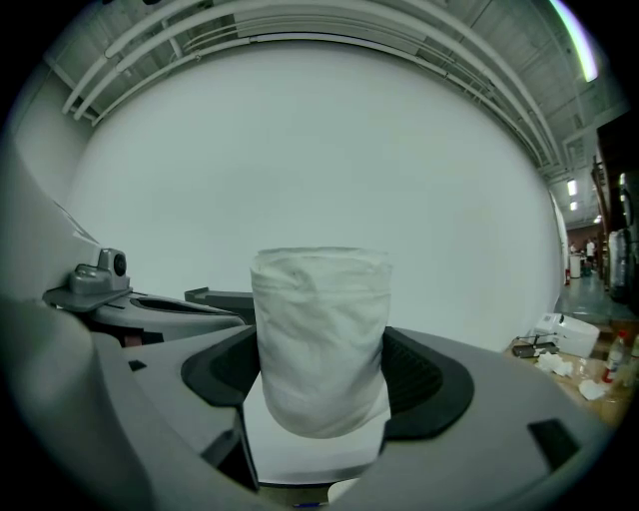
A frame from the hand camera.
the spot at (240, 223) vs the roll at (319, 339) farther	spot at (240, 223)
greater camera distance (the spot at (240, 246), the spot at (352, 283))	spot at (240, 246)
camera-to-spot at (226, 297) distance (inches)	9.5
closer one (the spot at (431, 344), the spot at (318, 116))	spot at (431, 344)
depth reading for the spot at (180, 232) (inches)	12.6
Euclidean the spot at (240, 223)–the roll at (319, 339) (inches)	14.4
